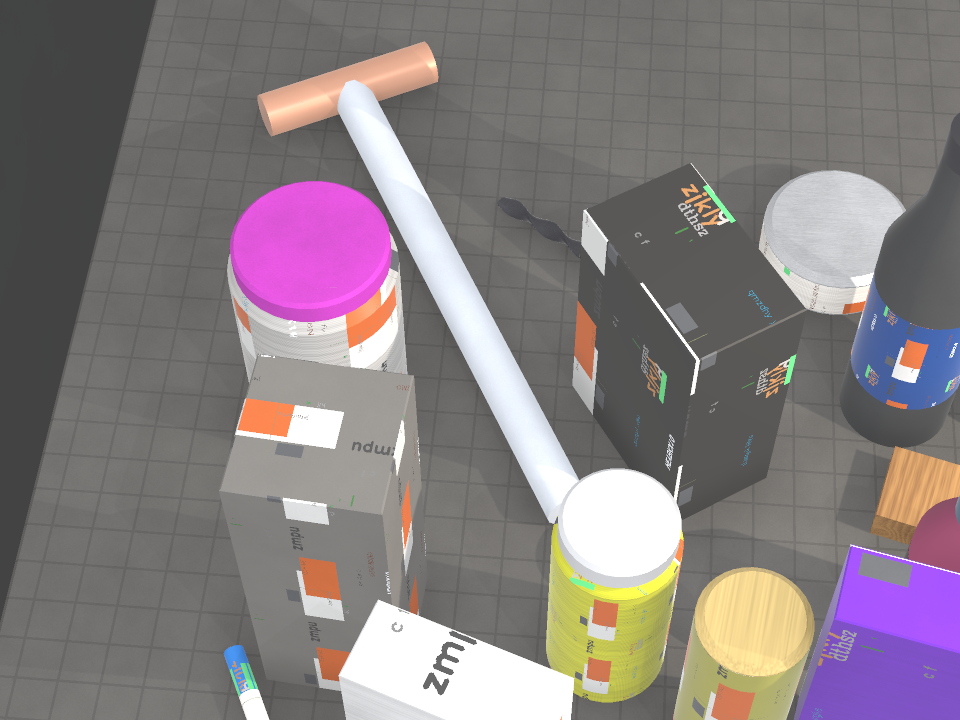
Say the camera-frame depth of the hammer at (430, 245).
106.8 centimetres

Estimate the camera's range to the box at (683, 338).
86.7 centimetres

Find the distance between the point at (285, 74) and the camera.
117.5 centimetres

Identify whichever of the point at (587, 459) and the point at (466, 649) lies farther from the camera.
the point at (587, 459)

